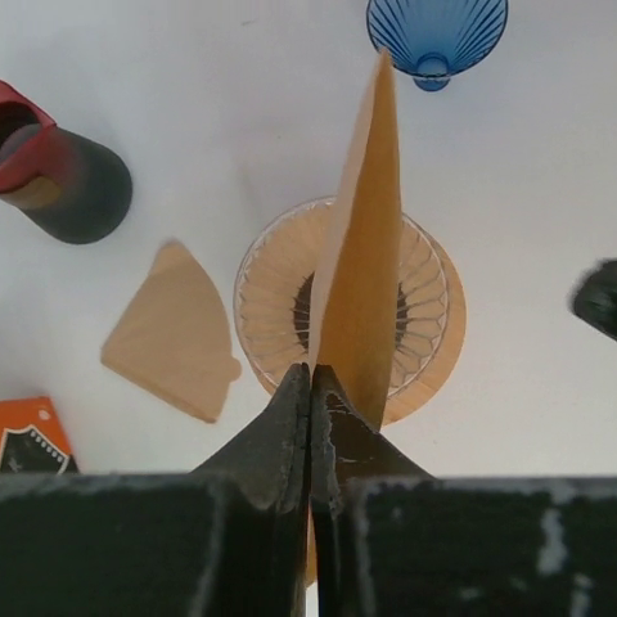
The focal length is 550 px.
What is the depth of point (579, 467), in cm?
39.5
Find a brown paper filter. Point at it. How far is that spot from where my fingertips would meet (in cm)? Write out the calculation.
Where the fingertips would meet: pixel (312, 377), depth ≈ 14.9 cm
Brown paper filter: pixel (169, 341), depth ≈ 45.7 cm
Ahead = object depth − fingertip depth = 45.7 − 14.9 = 30.8 cm
Right of the fingertips ≈ -12.2 cm
Down from the fingertips ≈ 0.7 cm
Total distance = √(ahead² + right² + down²) = √(30.8² + (-12.2)² + 0.7²) = 33.1 cm
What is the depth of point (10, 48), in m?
0.526
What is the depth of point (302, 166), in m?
0.463
